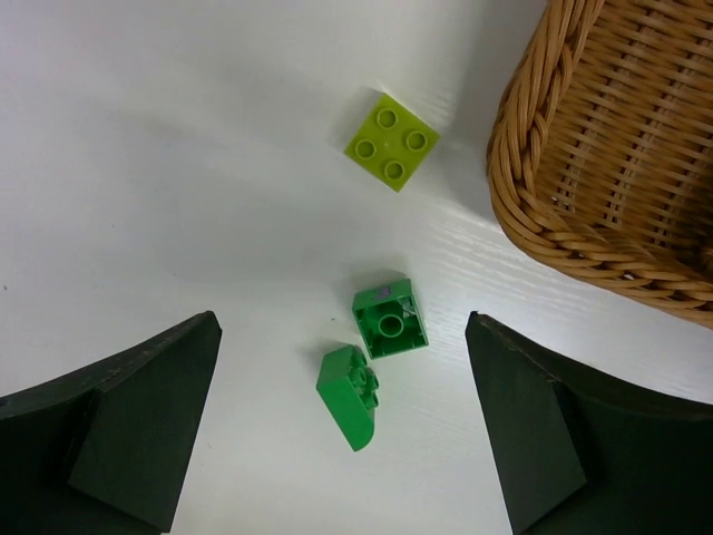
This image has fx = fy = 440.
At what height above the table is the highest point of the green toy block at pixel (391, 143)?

2.0 centimetres.

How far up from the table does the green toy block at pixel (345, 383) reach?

3.1 centimetres.

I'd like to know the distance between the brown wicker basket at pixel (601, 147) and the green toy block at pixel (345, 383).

16.8 centimetres.

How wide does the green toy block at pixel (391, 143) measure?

3.1 centimetres.

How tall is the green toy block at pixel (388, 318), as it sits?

2.2 centimetres.

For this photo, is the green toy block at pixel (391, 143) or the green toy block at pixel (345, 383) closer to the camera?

The green toy block at pixel (391, 143).

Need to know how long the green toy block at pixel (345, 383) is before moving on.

4.9 centimetres.

